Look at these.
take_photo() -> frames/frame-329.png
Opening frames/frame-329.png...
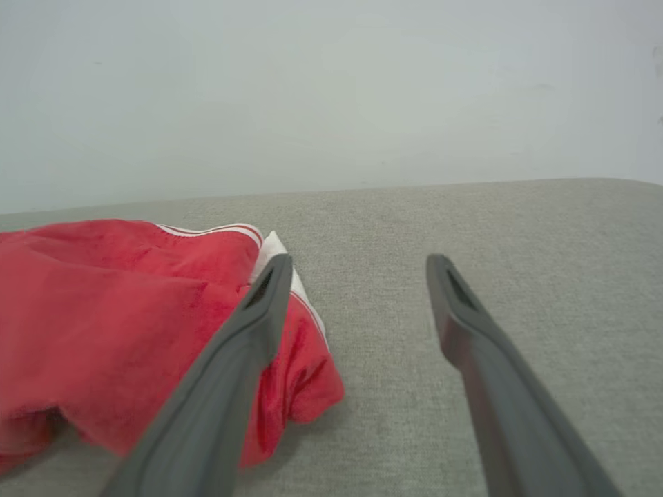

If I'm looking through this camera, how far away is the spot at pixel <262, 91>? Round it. 51 centimetres
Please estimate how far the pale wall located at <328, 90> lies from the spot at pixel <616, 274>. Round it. 42 centimetres
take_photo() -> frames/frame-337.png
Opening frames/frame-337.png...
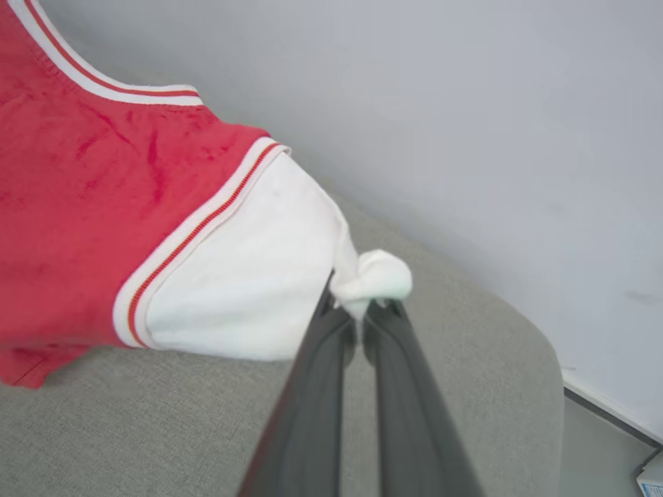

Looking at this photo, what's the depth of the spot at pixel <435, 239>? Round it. 58 centimetres
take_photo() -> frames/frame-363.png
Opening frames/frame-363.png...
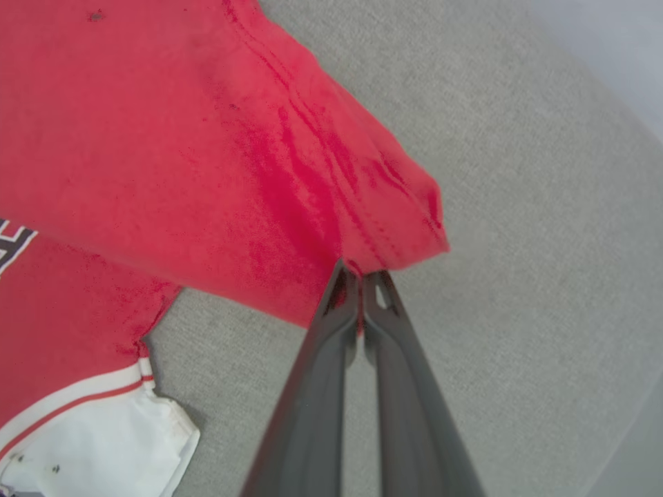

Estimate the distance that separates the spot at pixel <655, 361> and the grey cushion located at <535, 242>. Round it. 17 centimetres
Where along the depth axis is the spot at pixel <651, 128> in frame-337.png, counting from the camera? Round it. 32 centimetres
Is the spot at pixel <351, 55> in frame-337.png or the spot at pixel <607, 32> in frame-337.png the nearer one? The spot at pixel <607, 32> in frame-337.png
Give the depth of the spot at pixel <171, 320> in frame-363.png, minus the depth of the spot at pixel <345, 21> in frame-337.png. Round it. -17 centimetres
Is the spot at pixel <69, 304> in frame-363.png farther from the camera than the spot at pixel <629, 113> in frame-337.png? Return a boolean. False
